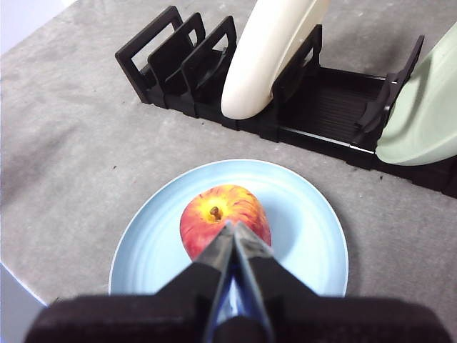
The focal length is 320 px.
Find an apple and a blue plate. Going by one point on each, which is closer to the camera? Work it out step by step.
Apple: at (224, 203), depth ≈ 24.7 cm
Blue plate: at (308, 242), depth ≈ 27.9 cm
Comparison: 24.7 < 27.9
Answer: apple
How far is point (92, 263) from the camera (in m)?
0.321
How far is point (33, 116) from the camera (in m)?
0.504
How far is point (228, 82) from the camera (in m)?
0.257
